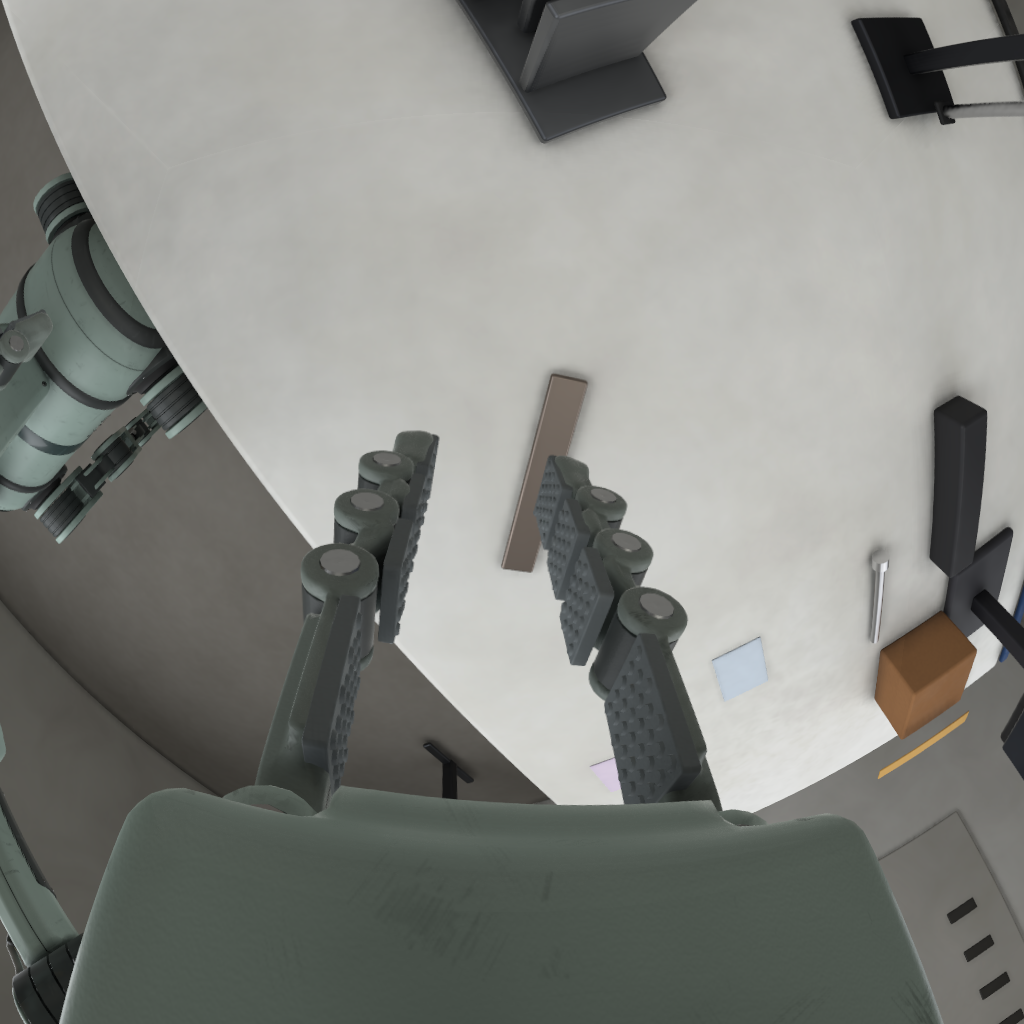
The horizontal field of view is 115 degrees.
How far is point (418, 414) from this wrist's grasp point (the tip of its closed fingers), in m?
0.338

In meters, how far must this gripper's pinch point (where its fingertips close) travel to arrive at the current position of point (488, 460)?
0.349

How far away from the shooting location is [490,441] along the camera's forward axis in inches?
19.11

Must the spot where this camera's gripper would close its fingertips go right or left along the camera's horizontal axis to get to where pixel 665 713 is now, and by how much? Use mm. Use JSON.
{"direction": "right", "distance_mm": 32}

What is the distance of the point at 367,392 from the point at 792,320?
1.405 ft

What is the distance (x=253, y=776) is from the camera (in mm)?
2034

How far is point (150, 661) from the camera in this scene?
1618mm

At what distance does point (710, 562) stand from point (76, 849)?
2540mm

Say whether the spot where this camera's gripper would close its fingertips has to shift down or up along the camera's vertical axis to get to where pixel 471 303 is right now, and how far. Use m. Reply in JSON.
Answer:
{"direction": "up", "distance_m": 0.179}

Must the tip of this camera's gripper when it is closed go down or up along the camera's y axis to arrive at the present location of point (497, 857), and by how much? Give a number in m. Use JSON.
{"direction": "down", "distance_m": 0.033}

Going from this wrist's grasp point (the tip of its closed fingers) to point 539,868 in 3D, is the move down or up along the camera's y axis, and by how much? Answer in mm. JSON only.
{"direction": "down", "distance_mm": 34}

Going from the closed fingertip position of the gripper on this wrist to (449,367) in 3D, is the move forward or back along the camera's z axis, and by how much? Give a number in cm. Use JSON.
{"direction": "forward", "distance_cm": 29.6}

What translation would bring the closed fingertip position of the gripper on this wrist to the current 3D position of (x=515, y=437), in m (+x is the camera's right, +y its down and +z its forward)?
(0.010, -0.069, 0.336)

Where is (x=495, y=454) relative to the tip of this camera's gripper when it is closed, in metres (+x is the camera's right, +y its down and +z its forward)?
(-0.009, -0.053, 0.343)

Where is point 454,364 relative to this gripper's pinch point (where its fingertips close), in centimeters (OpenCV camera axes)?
(-4.5, -13.0, 29.5)

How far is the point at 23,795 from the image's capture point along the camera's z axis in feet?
3.706

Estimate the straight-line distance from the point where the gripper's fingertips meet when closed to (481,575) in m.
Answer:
0.422

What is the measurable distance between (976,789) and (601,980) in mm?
2404

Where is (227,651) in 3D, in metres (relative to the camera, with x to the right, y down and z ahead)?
(-1.032, 0.506, 1.603)

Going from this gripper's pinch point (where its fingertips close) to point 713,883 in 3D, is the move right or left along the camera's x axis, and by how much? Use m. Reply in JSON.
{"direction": "right", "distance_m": 0.026}
